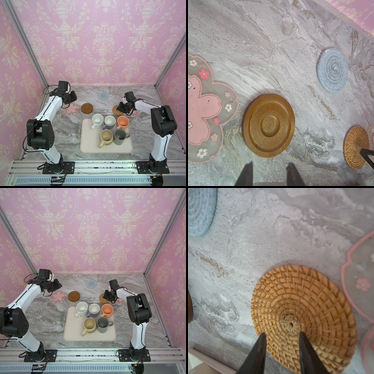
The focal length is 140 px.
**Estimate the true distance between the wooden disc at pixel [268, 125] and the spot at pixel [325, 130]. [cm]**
around 15.9 centimeters

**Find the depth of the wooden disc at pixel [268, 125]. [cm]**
around 27.5 centimeters

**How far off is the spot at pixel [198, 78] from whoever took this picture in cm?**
around 21.4 centimeters

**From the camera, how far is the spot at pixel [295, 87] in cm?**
around 31.8 centimeters

